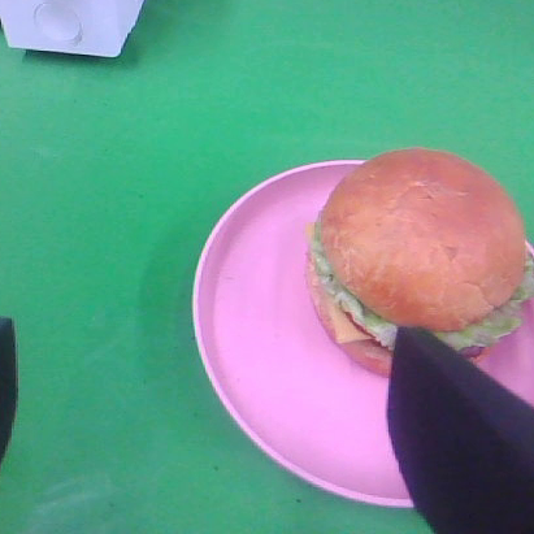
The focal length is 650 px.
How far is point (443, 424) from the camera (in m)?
0.105
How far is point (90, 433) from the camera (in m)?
0.340
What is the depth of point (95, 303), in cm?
38.6
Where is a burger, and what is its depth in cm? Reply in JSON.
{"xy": [420, 254], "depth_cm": 28.6}
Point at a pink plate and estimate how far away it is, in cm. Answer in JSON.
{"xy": [274, 354], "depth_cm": 34.8}
